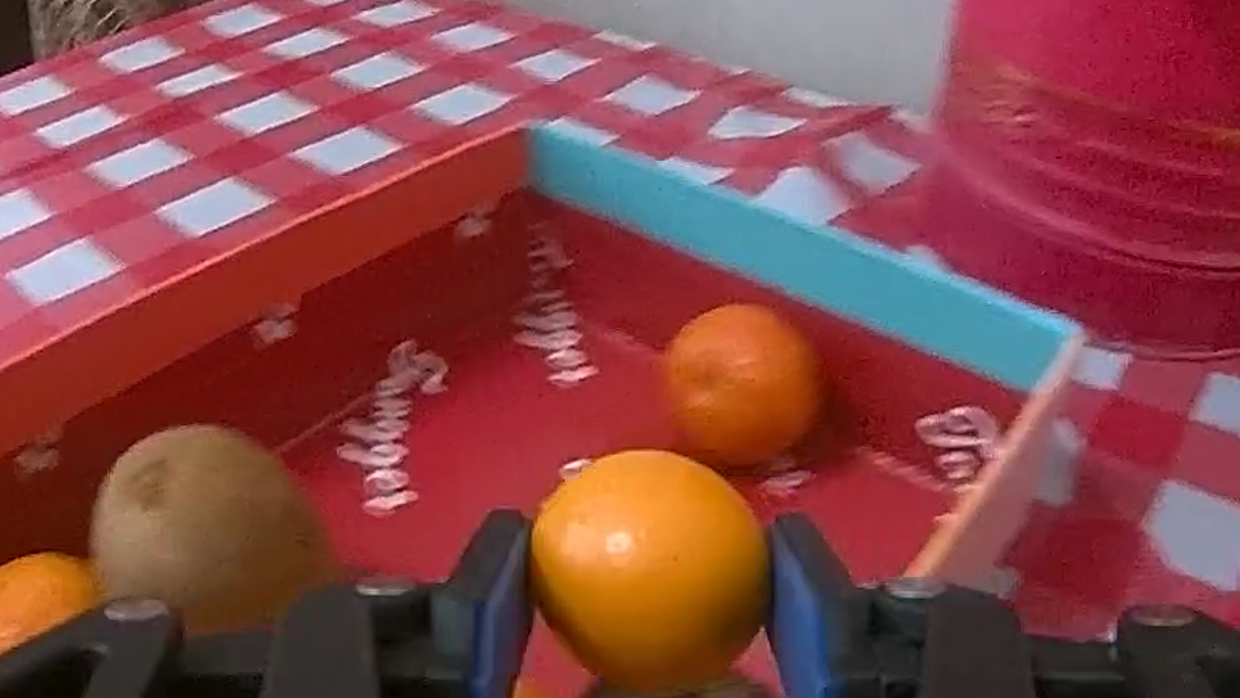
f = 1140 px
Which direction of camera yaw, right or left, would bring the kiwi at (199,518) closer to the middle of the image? Left
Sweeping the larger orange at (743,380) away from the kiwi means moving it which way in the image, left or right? Right
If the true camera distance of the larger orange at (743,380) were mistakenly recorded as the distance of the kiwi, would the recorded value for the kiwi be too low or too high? Too high
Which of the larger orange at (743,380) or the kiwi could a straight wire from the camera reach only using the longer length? The larger orange
